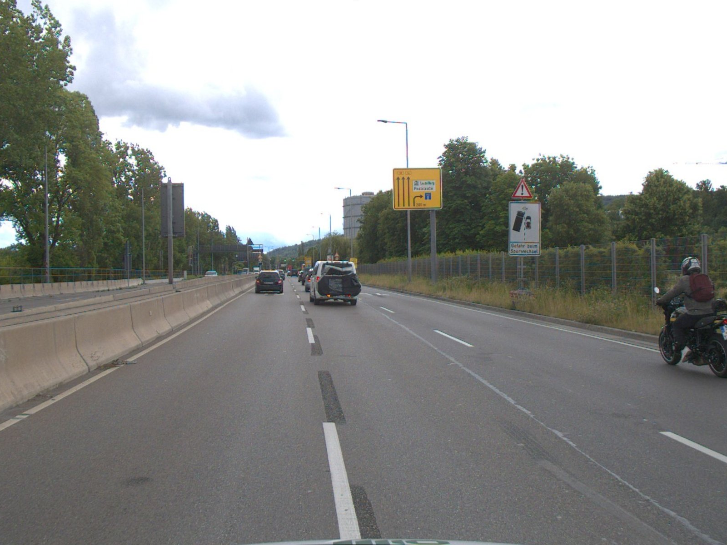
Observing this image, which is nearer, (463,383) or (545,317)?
(463,383)

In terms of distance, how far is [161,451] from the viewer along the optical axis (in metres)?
6.28

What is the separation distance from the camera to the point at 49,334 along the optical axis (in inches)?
377

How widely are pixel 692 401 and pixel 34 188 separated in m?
48.7

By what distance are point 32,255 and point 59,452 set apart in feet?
205

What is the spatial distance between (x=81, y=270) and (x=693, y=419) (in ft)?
248

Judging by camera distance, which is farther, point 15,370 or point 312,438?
point 15,370

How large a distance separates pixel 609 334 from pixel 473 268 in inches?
933

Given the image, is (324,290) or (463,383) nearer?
(463,383)

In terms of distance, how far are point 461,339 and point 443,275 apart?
107ft

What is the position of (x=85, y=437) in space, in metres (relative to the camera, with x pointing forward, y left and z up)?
(6.76, 2.57, -1.46)

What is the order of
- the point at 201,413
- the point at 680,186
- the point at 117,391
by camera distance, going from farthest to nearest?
the point at 680,186 > the point at 117,391 > the point at 201,413

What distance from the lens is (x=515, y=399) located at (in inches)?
355

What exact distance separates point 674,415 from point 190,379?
6.20 metres

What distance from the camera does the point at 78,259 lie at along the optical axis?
3096 inches

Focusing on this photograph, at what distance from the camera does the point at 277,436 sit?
22.3ft

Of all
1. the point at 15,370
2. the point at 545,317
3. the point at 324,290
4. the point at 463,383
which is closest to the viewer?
the point at 15,370

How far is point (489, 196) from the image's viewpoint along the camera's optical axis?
232ft

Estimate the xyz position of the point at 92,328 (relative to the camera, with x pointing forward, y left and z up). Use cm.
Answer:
(1153, 428, -85)

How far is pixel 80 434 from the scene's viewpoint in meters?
6.84

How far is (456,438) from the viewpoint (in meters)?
6.88

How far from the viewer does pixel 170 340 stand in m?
15.7

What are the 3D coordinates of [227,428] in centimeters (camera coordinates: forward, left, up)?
(711, 132, -144)
